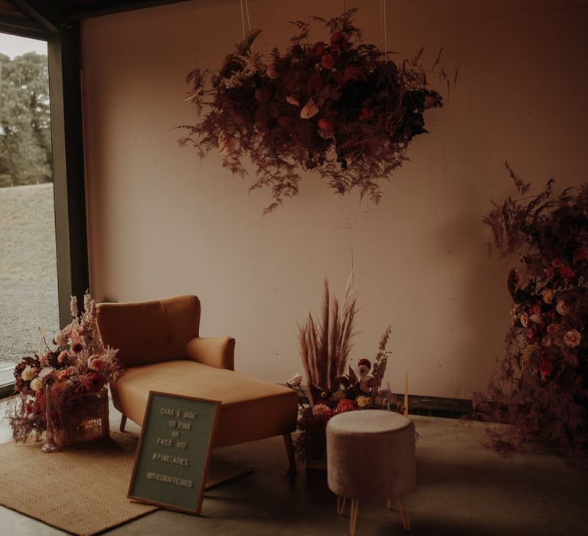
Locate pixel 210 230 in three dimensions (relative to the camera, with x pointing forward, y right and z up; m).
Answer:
(5.75, -0.65, 0.29)

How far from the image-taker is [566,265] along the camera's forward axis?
12.9 feet

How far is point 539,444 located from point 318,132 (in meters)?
2.23

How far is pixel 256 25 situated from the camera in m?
5.45

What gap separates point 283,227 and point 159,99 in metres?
1.51

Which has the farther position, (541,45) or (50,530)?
(541,45)

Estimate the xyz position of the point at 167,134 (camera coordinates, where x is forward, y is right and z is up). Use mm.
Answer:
(5895, -1015, 1070)

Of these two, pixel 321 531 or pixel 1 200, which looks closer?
pixel 321 531

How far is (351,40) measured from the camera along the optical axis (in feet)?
16.4

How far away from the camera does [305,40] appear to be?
5.25m

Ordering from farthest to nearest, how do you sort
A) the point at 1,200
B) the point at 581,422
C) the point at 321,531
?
1. the point at 1,200
2. the point at 581,422
3. the point at 321,531

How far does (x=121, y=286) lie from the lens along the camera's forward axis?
618 cm

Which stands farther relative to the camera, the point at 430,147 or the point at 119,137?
the point at 119,137

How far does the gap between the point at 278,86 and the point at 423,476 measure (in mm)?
2067

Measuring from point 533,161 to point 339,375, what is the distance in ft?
6.17

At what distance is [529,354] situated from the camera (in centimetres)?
402

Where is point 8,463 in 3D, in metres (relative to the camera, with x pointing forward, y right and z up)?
(4.01, -1.55, -1.07)

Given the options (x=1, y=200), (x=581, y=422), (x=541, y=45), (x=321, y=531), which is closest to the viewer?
(x=321, y=531)

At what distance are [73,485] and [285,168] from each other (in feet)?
6.22

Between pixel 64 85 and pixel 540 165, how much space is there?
3810 millimetres

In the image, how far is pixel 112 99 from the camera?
6133mm

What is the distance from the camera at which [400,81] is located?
3234 mm

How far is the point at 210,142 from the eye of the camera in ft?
11.6
